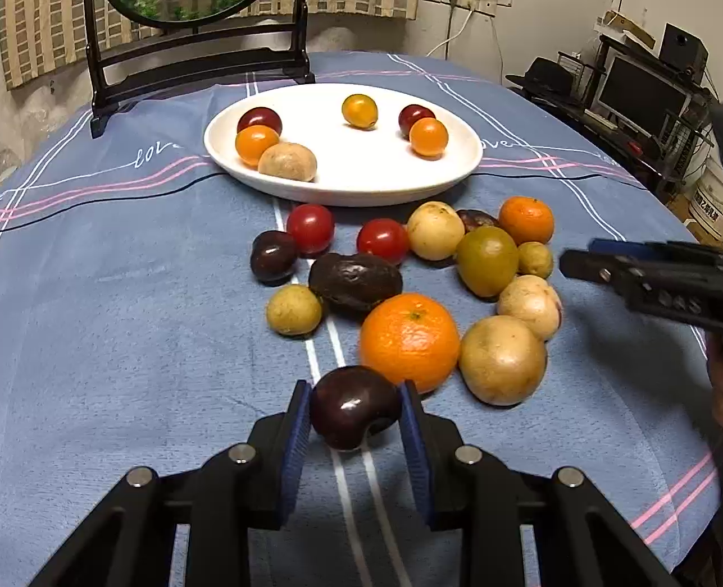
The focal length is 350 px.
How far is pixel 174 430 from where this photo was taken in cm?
13.1

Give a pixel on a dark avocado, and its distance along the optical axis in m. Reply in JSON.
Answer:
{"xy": [354, 281], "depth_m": 0.160}

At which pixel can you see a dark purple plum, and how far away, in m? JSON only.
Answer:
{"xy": [354, 413], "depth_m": 0.106}

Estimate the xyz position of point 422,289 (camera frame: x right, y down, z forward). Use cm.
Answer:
(3.6, -0.3, 20.5)

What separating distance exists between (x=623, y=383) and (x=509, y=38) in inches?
59.91

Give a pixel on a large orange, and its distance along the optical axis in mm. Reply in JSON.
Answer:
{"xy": [409, 342], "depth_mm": 137}

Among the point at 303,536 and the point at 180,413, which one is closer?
the point at 303,536

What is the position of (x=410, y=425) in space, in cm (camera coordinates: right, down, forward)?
(1.4, 3.8, 9.4)

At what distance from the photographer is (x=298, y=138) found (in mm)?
318

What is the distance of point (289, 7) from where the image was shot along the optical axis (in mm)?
777

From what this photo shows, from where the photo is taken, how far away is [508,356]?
0.470 feet

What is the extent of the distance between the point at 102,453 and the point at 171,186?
222mm

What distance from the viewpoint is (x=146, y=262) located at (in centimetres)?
19.7

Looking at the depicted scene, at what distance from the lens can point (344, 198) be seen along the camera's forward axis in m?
0.220

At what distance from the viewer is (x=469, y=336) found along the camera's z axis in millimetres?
159

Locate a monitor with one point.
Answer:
(634, 91)

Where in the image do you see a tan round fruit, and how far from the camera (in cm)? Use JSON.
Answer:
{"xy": [502, 359], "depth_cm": 14.3}

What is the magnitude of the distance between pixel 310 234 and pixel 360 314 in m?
0.058

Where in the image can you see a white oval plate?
(347,181)

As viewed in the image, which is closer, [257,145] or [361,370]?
[361,370]

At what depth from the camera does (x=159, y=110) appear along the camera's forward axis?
380 mm

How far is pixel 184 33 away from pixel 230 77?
55.6 cm

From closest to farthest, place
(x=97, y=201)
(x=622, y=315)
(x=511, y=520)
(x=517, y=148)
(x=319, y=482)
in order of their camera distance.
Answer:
(x=511, y=520) < (x=319, y=482) < (x=622, y=315) < (x=97, y=201) < (x=517, y=148)
